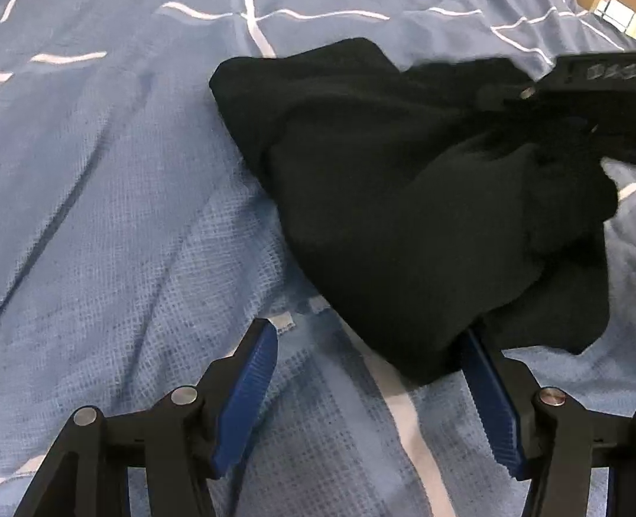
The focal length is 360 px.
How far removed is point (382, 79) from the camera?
0.18 meters

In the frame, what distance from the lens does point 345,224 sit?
0.13 meters

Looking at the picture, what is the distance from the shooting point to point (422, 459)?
0.10 m

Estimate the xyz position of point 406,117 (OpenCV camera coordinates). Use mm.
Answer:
(40, -66, 157)

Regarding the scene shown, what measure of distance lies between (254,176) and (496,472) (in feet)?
0.51

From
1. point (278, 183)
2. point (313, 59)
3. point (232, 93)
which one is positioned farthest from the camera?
point (313, 59)

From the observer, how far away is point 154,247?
0.14m

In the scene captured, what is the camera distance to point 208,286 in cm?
13.2

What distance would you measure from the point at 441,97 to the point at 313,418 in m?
0.17

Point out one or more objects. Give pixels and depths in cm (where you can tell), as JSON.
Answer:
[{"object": "black pants", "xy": [401, 198]}, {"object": "blue checked bedspread", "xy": [76, 186], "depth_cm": 15.6}]

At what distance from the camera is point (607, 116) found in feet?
0.33

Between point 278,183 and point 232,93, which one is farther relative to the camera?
point 232,93

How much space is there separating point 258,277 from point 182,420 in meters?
0.07

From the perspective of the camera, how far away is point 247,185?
0.529 feet

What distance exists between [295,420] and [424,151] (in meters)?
0.12

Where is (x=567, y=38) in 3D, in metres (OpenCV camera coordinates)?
(0.357, -0.323, 0.365)

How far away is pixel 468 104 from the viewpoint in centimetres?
16.7

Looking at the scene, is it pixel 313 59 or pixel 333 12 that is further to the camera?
pixel 333 12
